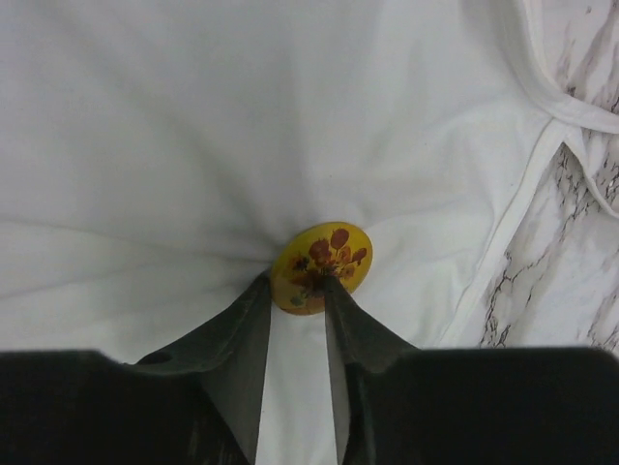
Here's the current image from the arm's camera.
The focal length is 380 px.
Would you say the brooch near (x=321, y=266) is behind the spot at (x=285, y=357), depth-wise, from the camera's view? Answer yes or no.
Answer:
no
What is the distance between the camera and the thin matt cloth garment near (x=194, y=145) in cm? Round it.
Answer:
I'd say 12 cm.
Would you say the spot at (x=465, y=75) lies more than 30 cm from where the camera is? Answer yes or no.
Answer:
no
